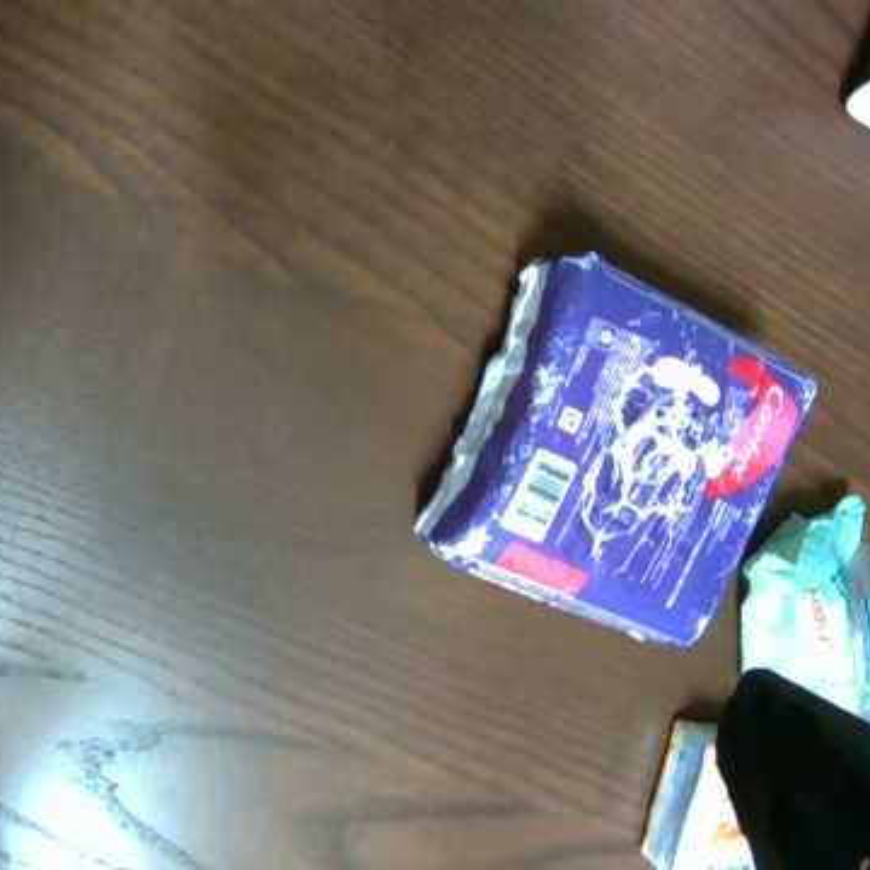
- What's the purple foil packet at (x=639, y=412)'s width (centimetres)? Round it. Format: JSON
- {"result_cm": 13}
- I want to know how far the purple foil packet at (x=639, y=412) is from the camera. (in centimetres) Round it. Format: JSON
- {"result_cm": 30}
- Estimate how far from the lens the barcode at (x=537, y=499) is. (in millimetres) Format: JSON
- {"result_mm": 296}
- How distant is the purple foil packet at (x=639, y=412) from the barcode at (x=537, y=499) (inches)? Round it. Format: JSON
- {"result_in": 2}
